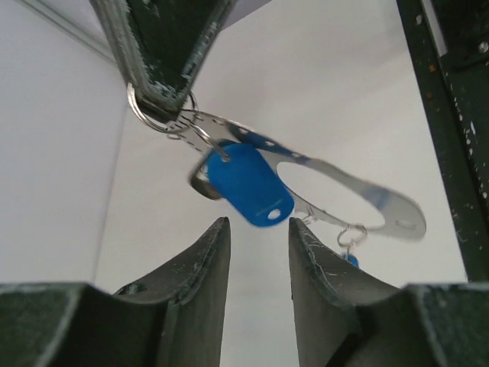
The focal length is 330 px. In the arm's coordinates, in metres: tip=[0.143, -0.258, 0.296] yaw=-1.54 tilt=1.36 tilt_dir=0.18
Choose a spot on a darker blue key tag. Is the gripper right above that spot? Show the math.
Darker blue key tag: pixel (241, 176)
Where the gripper would land: (408, 288)
Offset right in the picture ≈ 0.011 m (measured in the arm's xy plane; from this camera angle, the point appears left of the landing spot)
Offset up in the picture ≈ 0.010 m
Picture right, in the arm's axes = (cos(yaw), sin(yaw)) = (cos(-1.54), sin(-1.54)) = (0.031, -1.000)
Picture up, in the arm's axes = (-sin(yaw), cos(yaw)) = (1.000, 0.031)
Move = offset right × picture right + offset up × picture up = 0.011 × (0.031, -1.000) + 0.010 × (1.000, 0.031) = (0.010, -0.011) m
New position = tip + move = (0.143, -0.258) + (0.010, -0.011) = (0.153, -0.269) m
Distance to move = √(0.010² + (-0.011)²) = 0.015 m
Lined up (within 0.02 m)? 0.015 < 0.02, so yes
